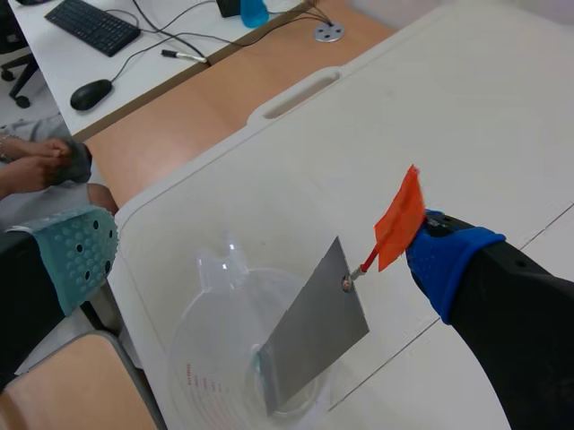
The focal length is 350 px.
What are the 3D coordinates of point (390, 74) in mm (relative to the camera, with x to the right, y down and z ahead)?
(111, -156, 394)

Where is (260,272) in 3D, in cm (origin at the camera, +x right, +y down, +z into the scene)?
(-2.7, 5.1, 30.2)

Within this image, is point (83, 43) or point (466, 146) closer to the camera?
point (466, 146)

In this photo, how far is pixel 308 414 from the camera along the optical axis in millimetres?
242

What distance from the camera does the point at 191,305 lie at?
208 millimetres

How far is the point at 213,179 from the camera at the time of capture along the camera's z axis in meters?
0.36

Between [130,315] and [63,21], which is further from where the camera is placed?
[63,21]

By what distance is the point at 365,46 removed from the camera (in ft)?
2.50

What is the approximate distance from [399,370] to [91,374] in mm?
454

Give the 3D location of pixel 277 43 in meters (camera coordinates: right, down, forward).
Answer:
(-0.035, -0.400, 0.822)

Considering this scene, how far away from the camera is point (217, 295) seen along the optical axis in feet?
0.72

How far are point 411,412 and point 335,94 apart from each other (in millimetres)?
313

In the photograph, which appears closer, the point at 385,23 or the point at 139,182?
the point at 139,182

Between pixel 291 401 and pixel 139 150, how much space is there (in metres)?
0.62

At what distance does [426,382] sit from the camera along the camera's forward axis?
0.24 meters

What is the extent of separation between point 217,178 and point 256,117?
96 millimetres

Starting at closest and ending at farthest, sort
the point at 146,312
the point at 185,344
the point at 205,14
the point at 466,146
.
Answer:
1. the point at 185,344
2. the point at 146,312
3. the point at 466,146
4. the point at 205,14

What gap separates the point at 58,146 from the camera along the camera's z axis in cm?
93.8

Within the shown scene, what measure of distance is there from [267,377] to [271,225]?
0.13 metres

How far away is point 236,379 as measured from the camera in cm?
26.1

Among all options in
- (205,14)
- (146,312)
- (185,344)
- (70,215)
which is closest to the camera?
(70,215)

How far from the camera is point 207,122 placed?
726 millimetres

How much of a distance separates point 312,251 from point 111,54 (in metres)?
0.89
